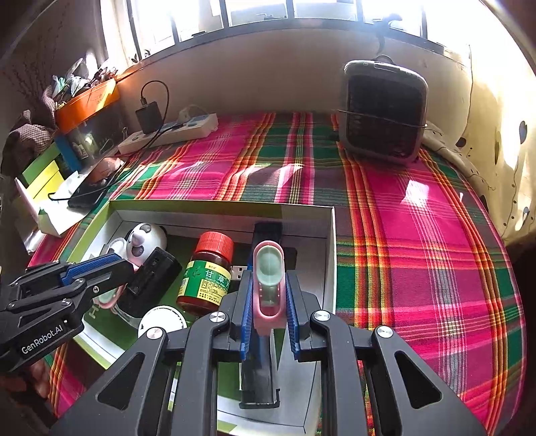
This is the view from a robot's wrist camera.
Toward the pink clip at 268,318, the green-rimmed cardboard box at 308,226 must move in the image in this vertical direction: down.
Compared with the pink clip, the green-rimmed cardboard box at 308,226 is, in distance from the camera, farther.
